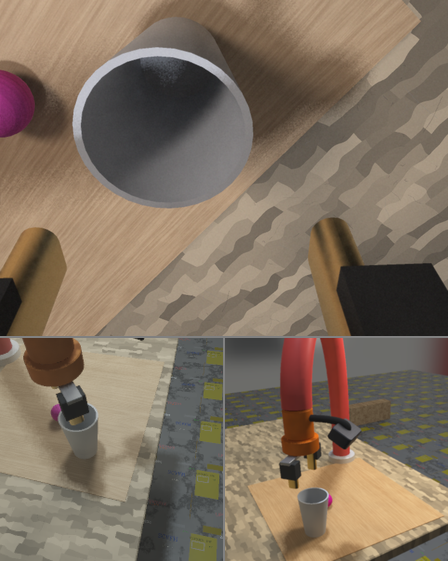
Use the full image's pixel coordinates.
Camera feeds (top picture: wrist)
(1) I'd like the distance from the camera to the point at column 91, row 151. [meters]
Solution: Roughly 0.168 meters.
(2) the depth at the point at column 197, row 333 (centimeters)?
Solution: It's roughly 36.8 centimeters from the lens.
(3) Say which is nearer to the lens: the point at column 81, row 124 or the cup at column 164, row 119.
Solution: The closer one is the point at column 81, row 124.
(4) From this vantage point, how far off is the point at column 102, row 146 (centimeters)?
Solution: It's about 17.7 centimeters away.
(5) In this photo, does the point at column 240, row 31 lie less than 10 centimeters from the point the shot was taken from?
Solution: No.
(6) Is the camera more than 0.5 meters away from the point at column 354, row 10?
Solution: No.
